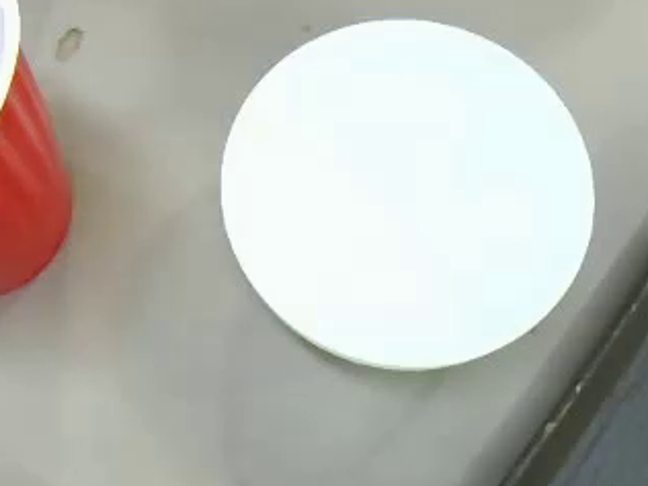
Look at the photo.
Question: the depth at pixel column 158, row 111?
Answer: Approx. 282 mm

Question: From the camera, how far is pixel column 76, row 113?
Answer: Approx. 283 mm

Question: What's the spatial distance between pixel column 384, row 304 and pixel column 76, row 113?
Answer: Approx. 153 mm

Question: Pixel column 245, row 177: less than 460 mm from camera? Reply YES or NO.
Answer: YES

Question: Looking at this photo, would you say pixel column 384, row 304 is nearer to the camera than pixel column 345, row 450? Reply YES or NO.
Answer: YES

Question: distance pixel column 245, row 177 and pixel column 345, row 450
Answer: Approx. 97 mm

